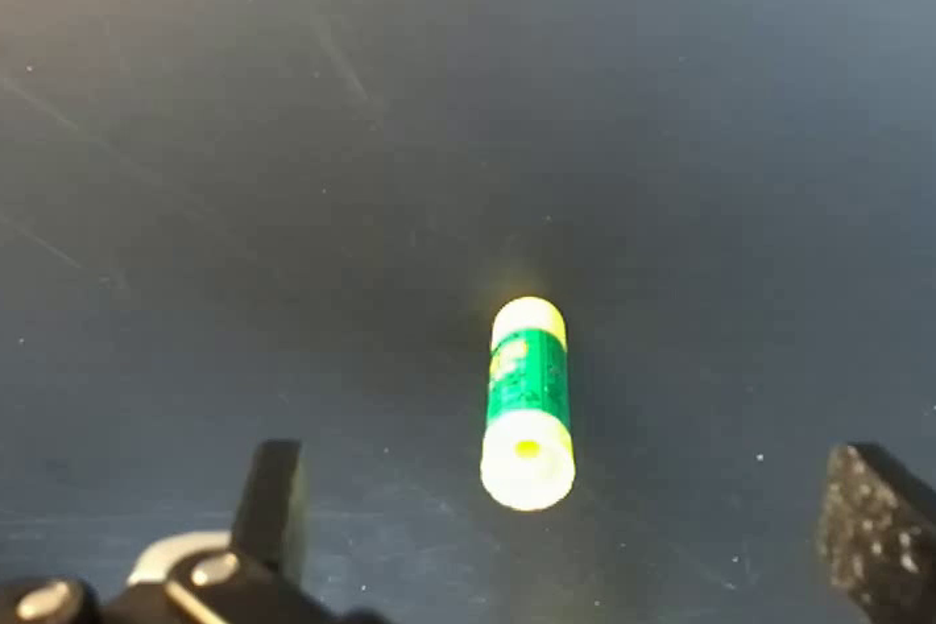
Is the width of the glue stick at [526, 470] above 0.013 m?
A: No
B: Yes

B

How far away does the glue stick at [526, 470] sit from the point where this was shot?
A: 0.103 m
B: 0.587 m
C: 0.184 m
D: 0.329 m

D

